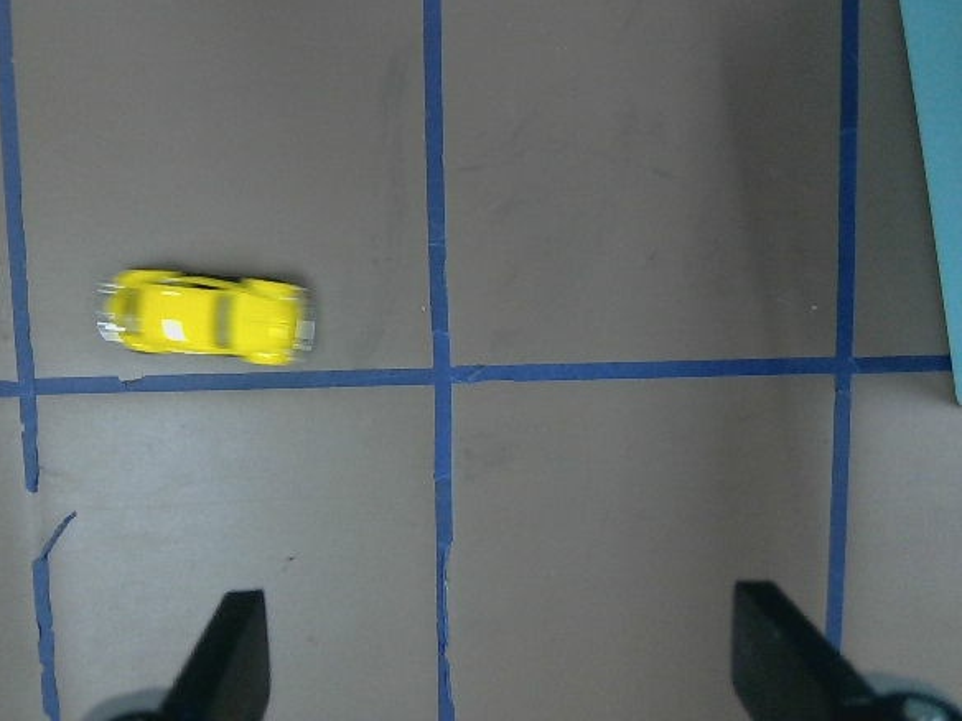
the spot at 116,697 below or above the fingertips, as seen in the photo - Below
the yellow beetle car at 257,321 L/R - Left
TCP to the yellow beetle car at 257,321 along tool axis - 280mm
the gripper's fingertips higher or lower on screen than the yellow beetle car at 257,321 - Lower
